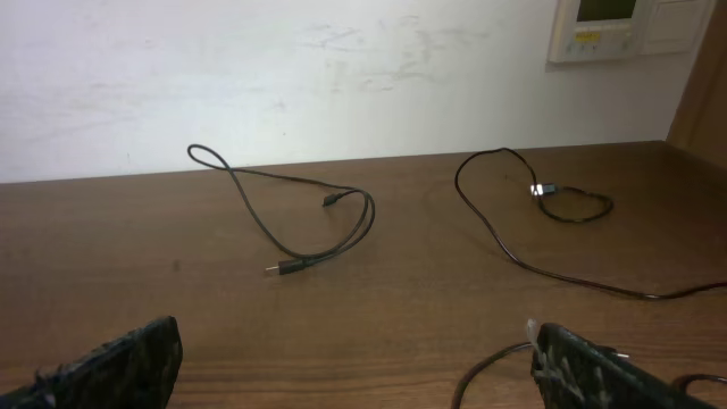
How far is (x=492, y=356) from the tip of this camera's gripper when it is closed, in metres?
0.229

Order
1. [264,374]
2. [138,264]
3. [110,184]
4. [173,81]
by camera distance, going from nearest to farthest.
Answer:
[264,374] → [138,264] → [173,81] → [110,184]

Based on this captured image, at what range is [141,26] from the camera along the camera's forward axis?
51.7cm

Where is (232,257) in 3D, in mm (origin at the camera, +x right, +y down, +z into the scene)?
(-142, 60, 409)

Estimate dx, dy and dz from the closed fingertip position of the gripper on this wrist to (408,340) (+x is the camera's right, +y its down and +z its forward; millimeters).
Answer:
(39, 77, 205)

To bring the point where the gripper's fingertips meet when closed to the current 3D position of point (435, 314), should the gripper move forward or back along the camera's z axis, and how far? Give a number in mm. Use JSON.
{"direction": "forward", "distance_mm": 227}

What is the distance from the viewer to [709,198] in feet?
1.515

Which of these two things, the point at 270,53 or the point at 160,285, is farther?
the point at 270,53

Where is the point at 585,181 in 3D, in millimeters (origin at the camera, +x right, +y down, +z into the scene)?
(320, -31, 520)

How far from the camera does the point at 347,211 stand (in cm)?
48.2

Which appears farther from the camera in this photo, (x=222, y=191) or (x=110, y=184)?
(x=110, y=184)

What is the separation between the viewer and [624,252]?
1.248 ft

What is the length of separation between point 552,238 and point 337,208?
260 mm

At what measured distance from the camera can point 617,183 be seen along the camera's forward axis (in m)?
0.512

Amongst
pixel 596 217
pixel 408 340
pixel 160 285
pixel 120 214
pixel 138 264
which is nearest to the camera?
pixel 408 340

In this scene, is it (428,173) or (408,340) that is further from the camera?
(428,173)

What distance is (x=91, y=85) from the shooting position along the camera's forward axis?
0.553 meters

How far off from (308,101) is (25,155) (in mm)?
476

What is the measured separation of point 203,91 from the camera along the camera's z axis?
1.853ft

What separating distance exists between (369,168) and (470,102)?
194 mm

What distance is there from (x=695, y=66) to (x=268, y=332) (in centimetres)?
72.8

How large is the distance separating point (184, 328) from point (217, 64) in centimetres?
39.3

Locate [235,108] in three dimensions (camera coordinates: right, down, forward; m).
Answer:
(-0.196, -0.149, 0.580)

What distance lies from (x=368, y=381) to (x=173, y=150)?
20.19 inches

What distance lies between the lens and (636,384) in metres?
0.063

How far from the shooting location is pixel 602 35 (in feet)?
1.774

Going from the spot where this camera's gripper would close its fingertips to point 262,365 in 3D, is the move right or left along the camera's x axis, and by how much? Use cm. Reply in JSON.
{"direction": "left", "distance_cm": 7.6}
